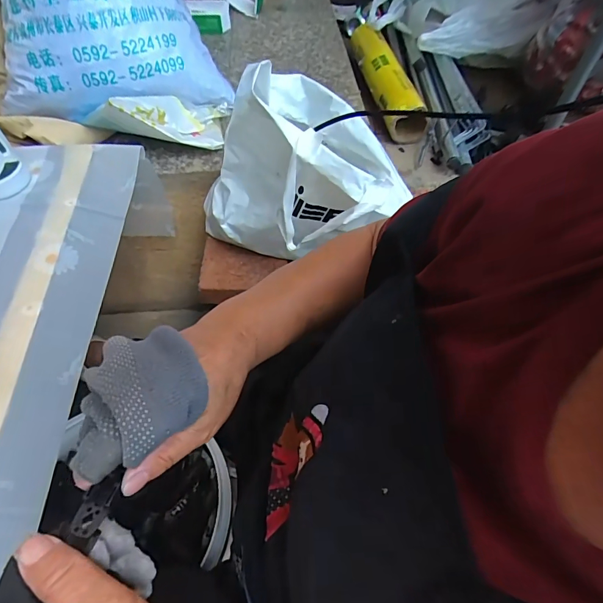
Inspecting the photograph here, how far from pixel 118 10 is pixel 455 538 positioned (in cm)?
86.6

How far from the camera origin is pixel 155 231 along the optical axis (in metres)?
0.768

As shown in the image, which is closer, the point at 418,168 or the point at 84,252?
the point at 84,252

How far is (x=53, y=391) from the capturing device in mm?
406

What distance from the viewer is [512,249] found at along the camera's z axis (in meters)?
0.206

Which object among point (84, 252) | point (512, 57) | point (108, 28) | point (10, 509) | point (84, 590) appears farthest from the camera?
point (512, 57)

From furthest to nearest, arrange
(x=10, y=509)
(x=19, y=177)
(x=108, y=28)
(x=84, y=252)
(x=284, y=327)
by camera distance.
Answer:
(x=108, y=28)
(x=19, y=177)
(x=84, y=252)
(x=10, y=509)
(x=284, y=327)

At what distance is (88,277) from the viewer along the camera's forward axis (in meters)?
0.482

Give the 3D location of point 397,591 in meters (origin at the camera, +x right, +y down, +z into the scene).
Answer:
(0.043, 0.129, 0.176)

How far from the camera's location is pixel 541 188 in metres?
0.202

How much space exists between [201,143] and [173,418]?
61.6 centimetres

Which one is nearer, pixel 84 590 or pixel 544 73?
pixel 84 590

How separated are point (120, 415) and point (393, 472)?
5.82 inches

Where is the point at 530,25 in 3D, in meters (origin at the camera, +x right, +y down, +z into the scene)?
(0.562, -0.677, 0.971)

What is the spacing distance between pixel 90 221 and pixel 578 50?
1006mm

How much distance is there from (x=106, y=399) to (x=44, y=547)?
7.6cm

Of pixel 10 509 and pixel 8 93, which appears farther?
pixel 8 93

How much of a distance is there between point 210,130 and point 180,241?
0.789 feet

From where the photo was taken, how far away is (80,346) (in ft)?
1.449

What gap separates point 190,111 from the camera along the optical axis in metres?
0.771

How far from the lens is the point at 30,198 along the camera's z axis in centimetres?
51.8

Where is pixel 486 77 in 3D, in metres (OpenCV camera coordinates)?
(0.482, -0.582, 1.028)

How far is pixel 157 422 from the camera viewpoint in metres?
0.221
